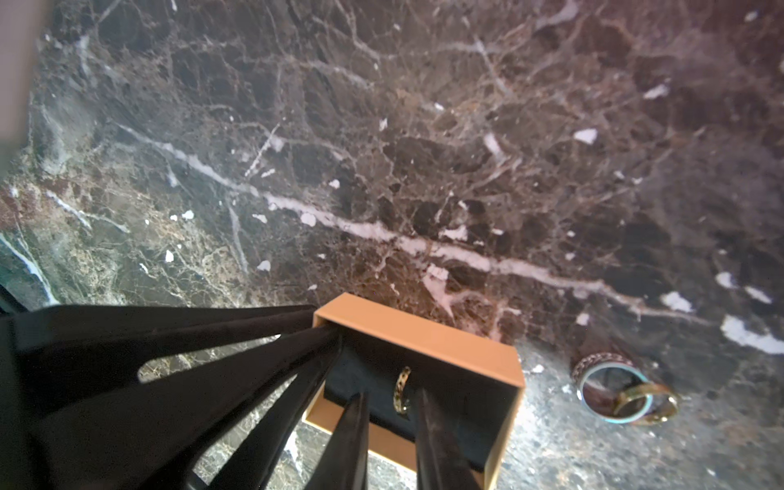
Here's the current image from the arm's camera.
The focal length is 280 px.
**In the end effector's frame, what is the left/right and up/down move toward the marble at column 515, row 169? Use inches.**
1.8 inches to the right and 2.7 inches up

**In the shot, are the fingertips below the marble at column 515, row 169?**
yes

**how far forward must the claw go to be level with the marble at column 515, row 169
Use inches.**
about 1.5 inches

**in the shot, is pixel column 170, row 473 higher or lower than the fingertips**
lower

